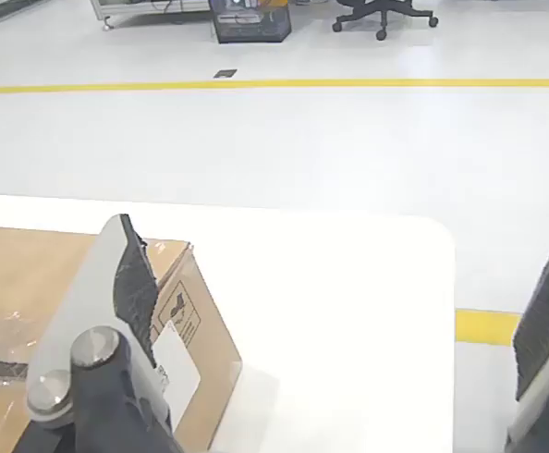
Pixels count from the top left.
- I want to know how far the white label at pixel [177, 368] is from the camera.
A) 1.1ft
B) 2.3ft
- A) 1.1ft
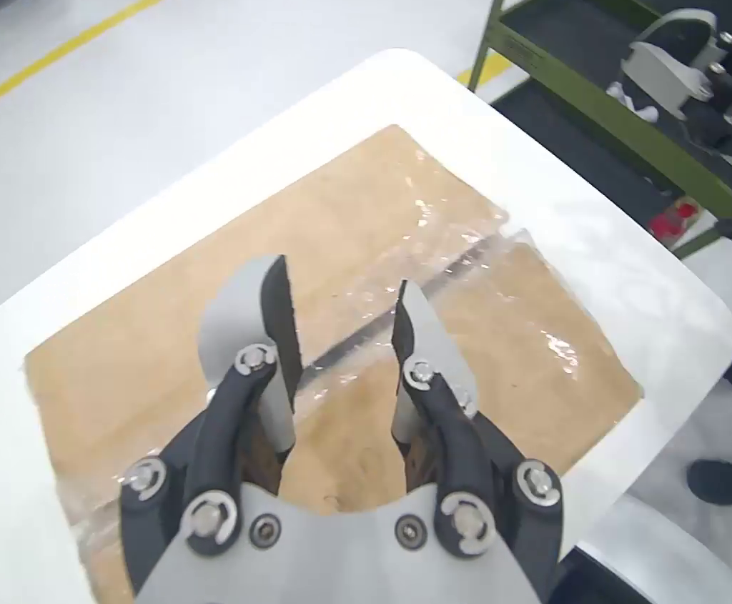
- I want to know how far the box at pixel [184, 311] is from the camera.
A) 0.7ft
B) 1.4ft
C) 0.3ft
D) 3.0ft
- A) 0.7ft
